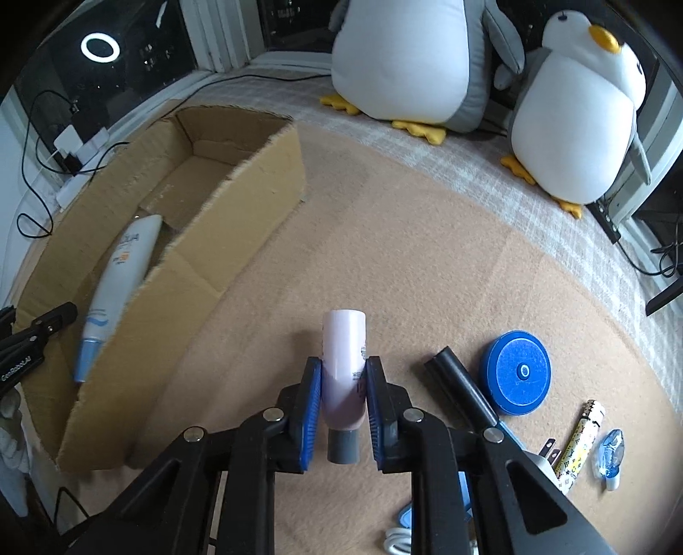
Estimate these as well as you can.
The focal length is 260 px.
Measured from the camera, point column 546, row 207 is 187 millimeters away.
The camera sees point column 197, row 151 at a depth of 209 millimeters.
The camera is separated from point column 371, row 287 by 156 millimeters.
Of the two, point column 117, row 325 and point column 487, row 381, the farther is point column 487, row 381.
The camera is separated from point column 406, row 393 by 90 millimeters.
The photo places point column 503, row 317 at a depth of 145 millimeters.
